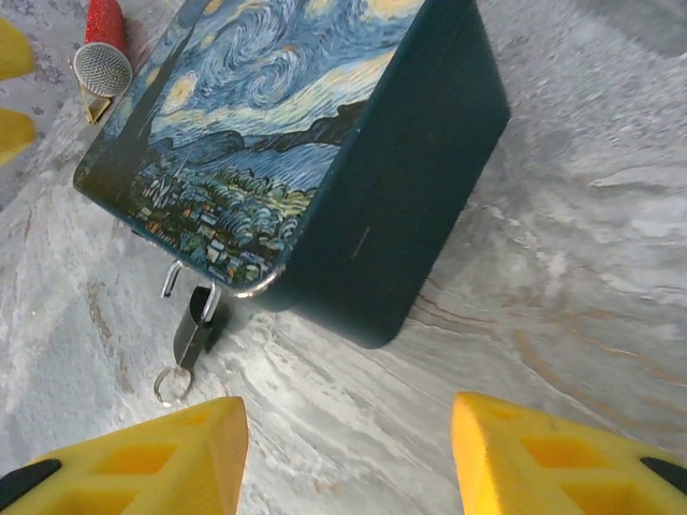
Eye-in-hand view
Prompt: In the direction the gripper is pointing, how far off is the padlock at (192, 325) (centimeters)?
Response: 10.2 centimetres

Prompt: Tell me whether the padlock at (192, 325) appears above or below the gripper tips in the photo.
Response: above

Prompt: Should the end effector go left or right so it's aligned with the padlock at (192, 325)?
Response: left

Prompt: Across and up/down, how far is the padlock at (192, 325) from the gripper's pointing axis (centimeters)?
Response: 7.5 centimetres left, then 4.5 centimetres down

